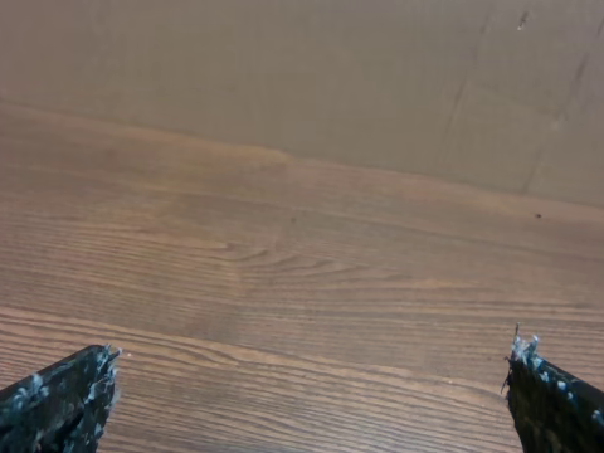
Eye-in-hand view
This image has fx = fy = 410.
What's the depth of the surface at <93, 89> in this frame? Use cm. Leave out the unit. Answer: 61.0
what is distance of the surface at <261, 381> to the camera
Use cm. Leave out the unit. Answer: 28.4
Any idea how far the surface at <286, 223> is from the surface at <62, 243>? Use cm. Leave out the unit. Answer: 21.5
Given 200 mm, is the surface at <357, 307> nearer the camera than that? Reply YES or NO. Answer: NO
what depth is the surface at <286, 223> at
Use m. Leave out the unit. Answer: 0.452
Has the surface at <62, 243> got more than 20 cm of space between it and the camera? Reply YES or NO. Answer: YES
